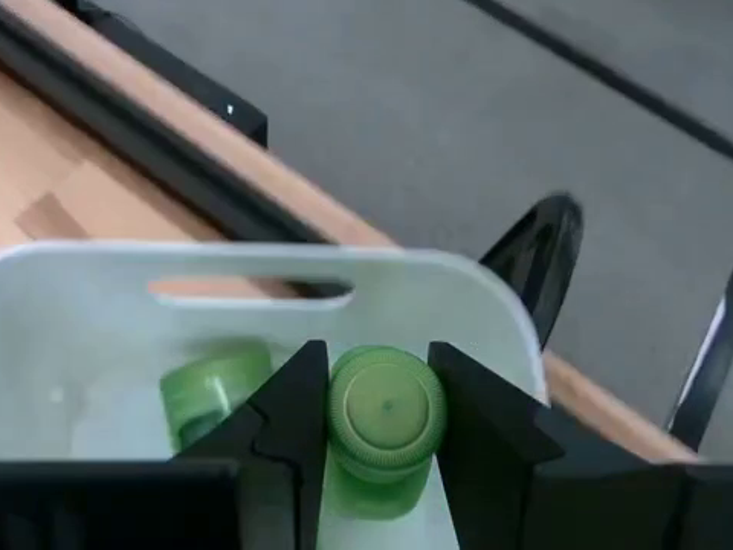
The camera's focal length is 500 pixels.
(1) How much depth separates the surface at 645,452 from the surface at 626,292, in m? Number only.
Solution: 1.08
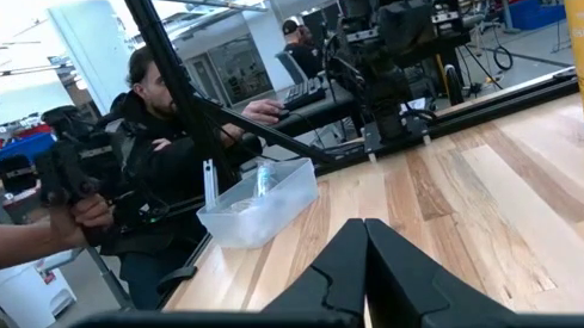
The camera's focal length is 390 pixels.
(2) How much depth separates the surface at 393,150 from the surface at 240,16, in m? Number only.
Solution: 4.29
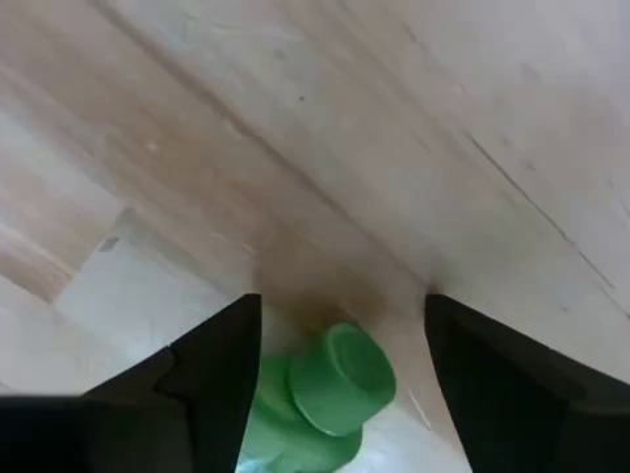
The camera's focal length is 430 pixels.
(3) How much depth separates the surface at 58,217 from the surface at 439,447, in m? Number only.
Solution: 0.03
